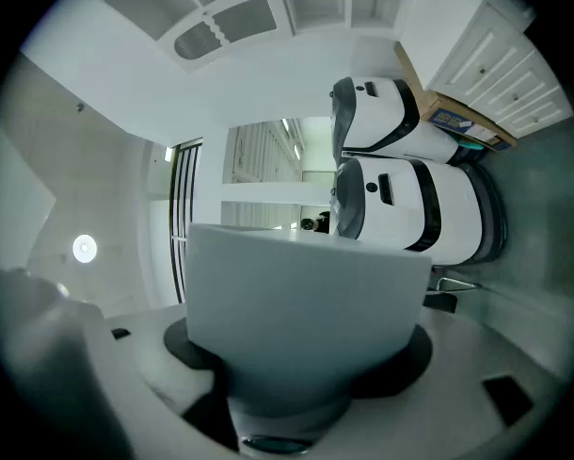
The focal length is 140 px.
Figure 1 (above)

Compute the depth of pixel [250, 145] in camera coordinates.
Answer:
2.32 m
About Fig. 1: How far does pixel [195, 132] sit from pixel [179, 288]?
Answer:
2.89 m
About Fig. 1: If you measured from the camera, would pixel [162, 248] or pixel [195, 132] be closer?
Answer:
pixel [195, 132]
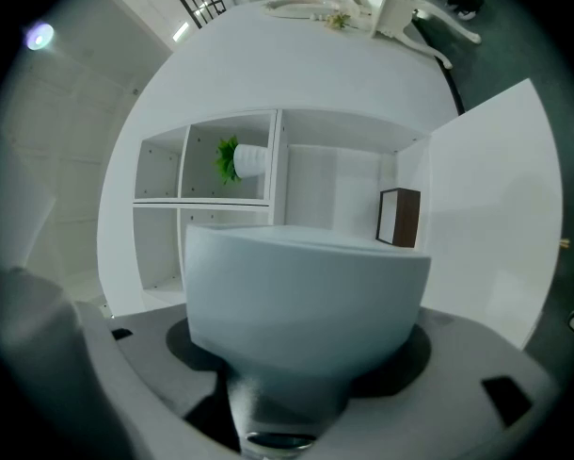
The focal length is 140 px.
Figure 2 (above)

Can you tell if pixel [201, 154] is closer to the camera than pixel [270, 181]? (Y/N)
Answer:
N
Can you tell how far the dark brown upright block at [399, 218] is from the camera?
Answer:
0.40 m
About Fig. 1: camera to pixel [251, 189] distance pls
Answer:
1.68 m
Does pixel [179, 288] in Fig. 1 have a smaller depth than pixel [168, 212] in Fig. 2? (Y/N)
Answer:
N
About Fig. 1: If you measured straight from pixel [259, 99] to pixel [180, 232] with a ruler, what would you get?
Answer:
2.51 m
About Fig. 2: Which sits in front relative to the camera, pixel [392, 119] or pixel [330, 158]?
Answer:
pixel [392, 119]
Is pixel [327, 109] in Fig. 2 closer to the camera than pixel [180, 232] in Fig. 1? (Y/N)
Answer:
Y
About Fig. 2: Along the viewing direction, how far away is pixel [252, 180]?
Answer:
0.62 m
